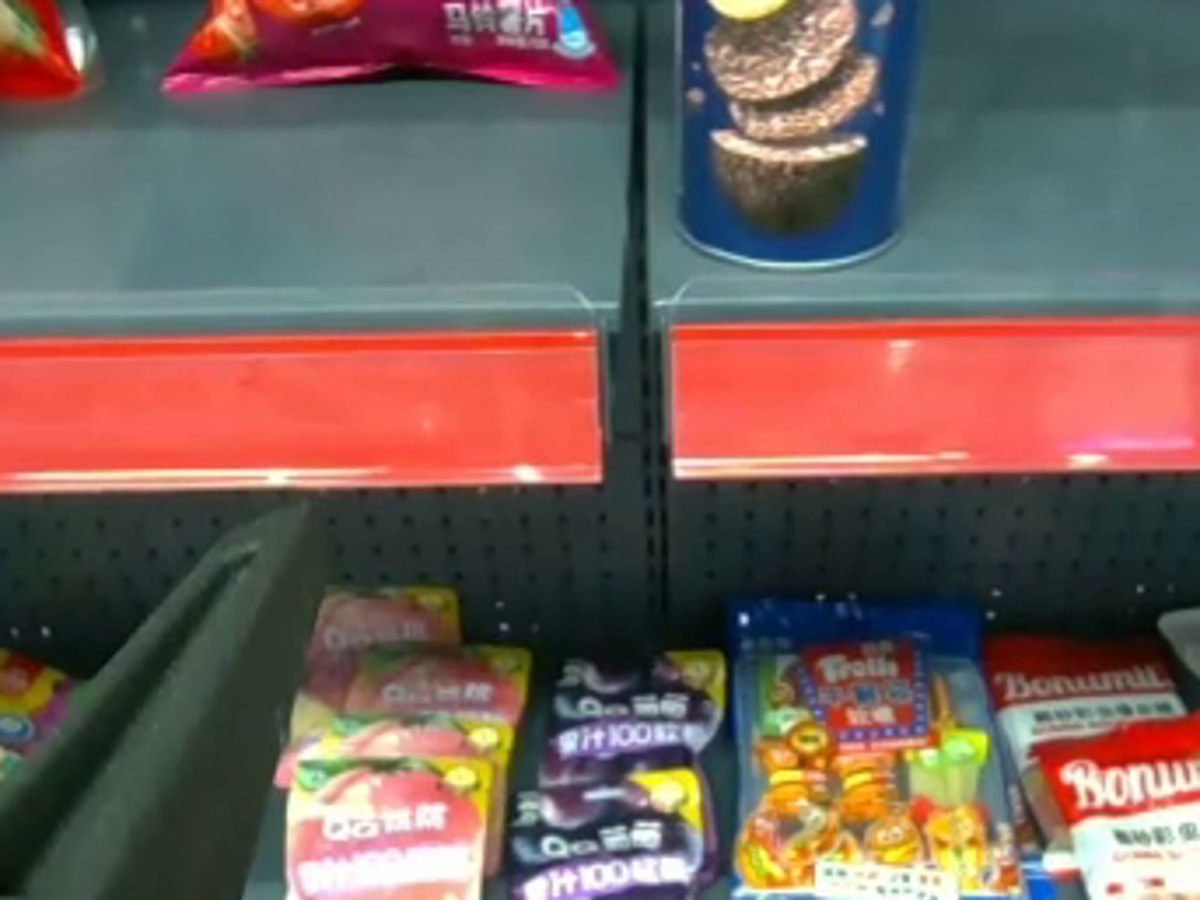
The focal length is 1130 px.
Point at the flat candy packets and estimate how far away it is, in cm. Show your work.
Position in the image: (869, 775)
Edges: (739, 773), (1002, 773)
Apparent span = 1002 − 739 = 263 px
Physical span ≈ 15.4 cm
Distance from the camera = focal length × physical span / apparent span = 1130 × 15.4 / 263 = 66.2 cm
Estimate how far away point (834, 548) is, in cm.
74.2
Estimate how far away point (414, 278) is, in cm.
29.8
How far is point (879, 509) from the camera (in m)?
0.72
